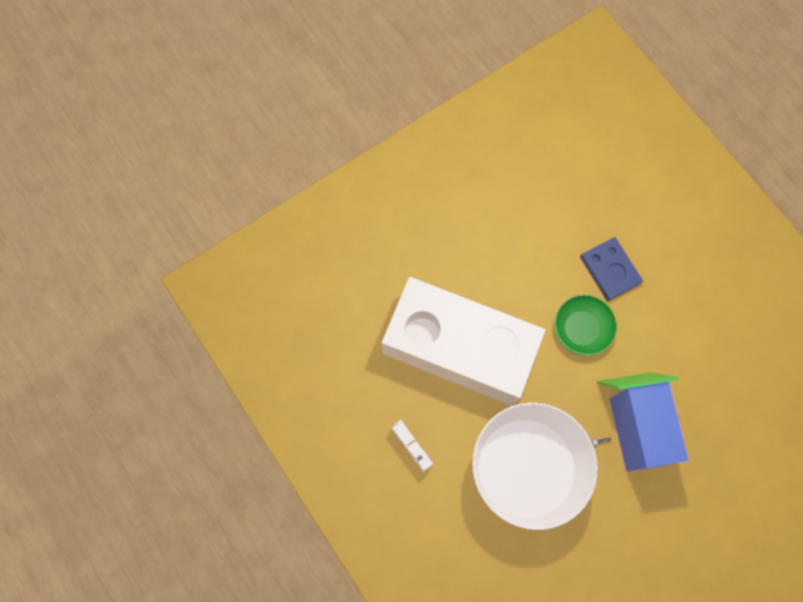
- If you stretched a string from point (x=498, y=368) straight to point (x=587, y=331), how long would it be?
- 168 mm
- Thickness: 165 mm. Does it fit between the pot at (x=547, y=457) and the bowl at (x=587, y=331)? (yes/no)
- No
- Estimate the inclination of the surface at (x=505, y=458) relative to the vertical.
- 90°
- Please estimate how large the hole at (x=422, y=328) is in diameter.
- 49 mm
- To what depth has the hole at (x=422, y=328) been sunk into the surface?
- 42 mm
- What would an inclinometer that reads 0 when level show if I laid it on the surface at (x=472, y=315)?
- 0°
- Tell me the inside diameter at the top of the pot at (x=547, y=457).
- 154 mm
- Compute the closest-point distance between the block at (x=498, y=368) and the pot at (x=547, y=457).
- 8 mm
